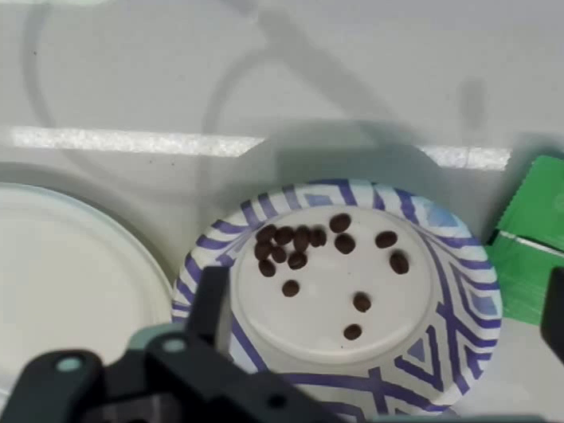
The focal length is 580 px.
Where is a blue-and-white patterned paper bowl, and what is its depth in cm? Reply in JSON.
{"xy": [403, 370], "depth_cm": 30.3}
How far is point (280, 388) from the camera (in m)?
0.094
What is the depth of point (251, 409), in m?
0.088
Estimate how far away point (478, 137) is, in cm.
25.4
